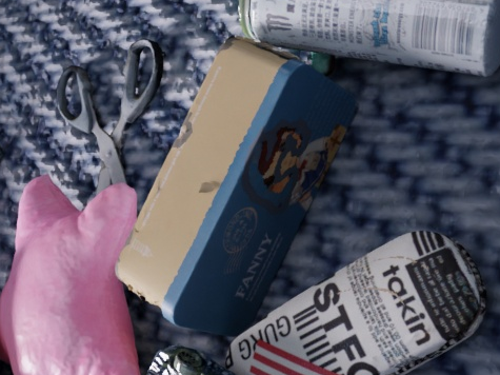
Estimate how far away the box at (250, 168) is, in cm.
58.6
